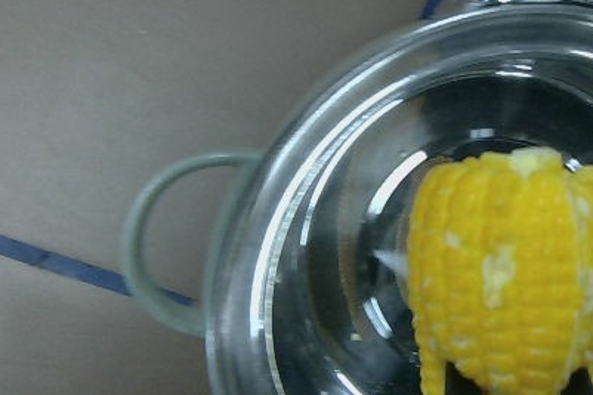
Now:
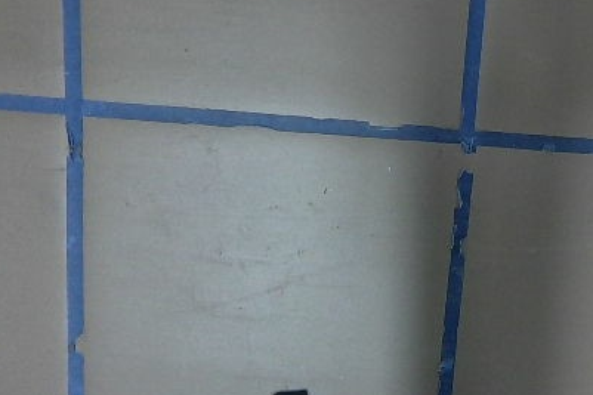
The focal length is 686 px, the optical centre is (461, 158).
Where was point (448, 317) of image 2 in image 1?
out of view
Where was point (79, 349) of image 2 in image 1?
out of view
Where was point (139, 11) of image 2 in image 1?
out of view
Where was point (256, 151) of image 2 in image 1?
out of view
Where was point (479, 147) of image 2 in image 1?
out of view
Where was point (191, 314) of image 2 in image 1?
out of view
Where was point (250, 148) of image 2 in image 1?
out of view
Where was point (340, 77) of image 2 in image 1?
out of view
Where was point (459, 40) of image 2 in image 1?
out of view
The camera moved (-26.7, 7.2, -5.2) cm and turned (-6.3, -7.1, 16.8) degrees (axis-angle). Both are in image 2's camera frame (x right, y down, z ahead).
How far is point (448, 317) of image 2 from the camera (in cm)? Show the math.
In image 1: out of view, so can't triangulate
Depth by eye ≈ 45.7 cm
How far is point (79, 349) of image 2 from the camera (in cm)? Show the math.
In image 1: out of view, so can't triangulate
Depth by eye ≈ 44.2 cm
